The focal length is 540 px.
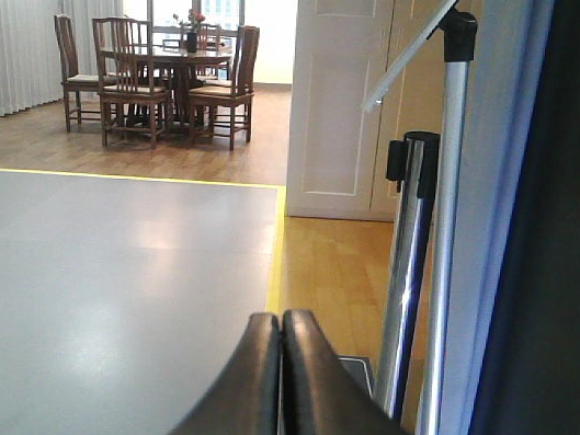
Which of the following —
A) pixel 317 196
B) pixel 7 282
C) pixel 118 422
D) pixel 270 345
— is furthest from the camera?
pixel 317 196

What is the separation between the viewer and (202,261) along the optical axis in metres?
2.232

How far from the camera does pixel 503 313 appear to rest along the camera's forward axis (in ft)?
3.373

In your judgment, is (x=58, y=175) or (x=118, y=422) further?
(x=58, y=175)

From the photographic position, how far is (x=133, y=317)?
1.812 meters

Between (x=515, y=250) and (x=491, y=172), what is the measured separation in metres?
0.159

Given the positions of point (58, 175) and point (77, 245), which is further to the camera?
point (58, 175)

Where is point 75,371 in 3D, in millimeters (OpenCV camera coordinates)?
(-625, 449, 1586)

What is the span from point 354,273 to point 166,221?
0.948m

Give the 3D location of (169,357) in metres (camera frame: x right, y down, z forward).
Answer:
(-0.370, 0.430, 1.669)

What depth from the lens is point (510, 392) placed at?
1021 millimetres

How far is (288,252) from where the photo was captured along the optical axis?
8.915ft

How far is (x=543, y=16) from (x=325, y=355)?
932mm

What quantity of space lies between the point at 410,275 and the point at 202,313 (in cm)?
97.9

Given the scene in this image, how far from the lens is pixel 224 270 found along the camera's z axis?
2.176 m

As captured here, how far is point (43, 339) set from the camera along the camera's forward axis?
67.08 inches

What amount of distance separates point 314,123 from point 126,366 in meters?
1.806

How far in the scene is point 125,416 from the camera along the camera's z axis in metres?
1.468

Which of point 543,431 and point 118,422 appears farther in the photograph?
point 118,422

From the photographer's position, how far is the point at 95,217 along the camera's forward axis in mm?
2687

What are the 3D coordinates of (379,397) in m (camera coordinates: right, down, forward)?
(0.187, 0.375, 1.148)

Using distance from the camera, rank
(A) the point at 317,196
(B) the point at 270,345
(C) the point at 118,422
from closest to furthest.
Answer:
(B) the point at 270,345, (C) the point at 118,422, (A) the point at 317,196

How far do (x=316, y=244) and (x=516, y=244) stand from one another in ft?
6.087
